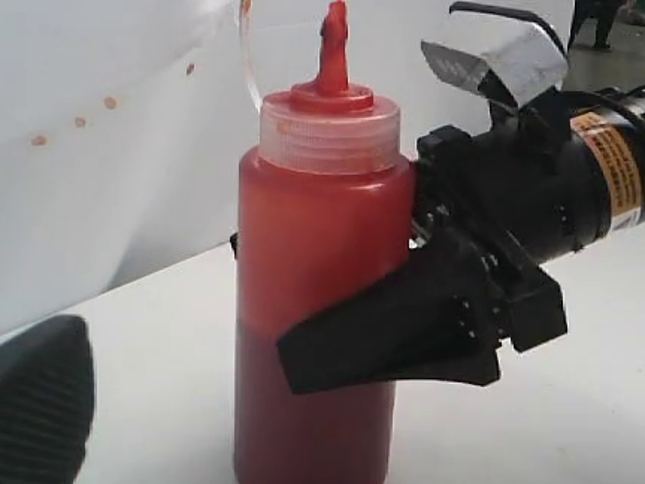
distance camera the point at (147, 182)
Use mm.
Approx. 490 mm
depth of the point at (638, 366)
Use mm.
Approx. 433 mm
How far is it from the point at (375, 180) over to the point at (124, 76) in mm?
Approx. 183 mm
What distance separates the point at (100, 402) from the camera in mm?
Approx. 387 mm
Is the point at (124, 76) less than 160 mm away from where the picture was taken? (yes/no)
No
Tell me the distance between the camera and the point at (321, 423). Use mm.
Approx. 297 mm
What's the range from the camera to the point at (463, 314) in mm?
Approx. 248 mm
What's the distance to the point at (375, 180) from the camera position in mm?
Approx. 263 mm
